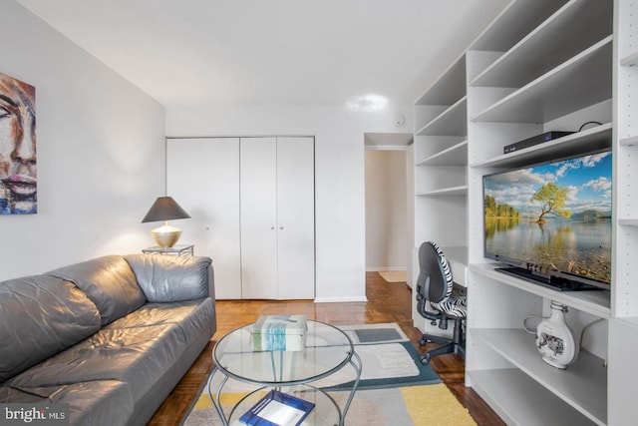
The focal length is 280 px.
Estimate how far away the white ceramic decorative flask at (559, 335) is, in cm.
141.2
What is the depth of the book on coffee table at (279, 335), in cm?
144.7
